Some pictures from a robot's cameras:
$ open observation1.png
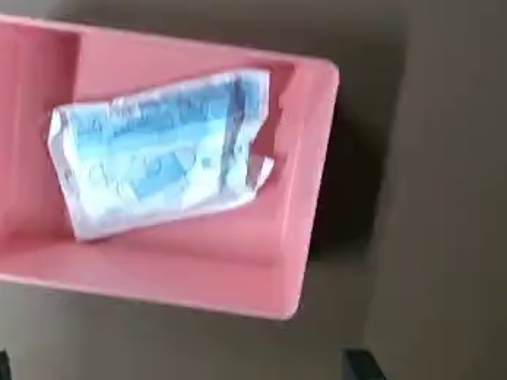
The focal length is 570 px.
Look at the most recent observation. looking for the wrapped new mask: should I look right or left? Left.
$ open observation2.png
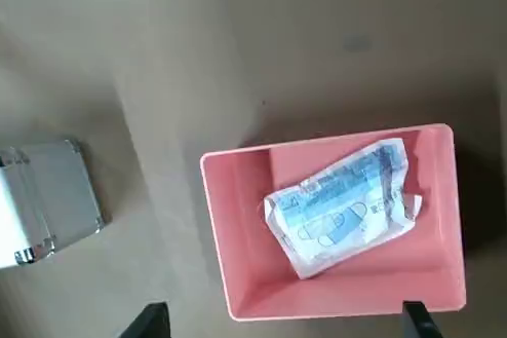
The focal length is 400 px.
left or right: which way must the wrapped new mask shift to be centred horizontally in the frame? Left.
